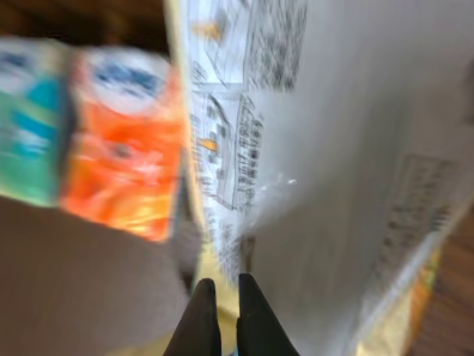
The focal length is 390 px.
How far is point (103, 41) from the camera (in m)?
0.185
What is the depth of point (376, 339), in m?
0.144
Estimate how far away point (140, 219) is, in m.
0.157
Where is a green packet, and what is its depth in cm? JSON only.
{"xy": [17, 64], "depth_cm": 16.7}
